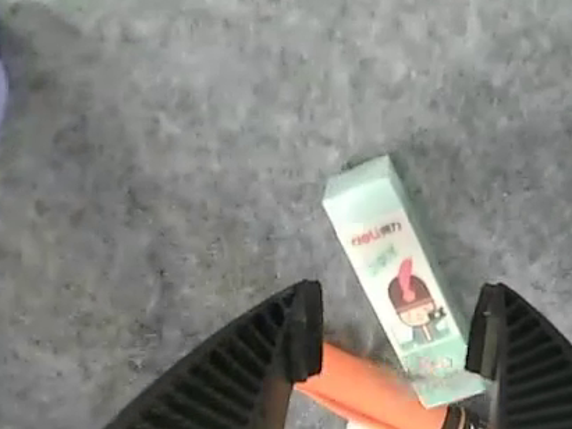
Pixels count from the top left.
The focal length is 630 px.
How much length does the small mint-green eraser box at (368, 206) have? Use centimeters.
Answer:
It's 6.0 cm long.
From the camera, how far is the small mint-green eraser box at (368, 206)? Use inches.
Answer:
5.2 in.
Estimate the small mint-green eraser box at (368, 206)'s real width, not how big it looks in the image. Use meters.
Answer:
Close to 0.016 m.
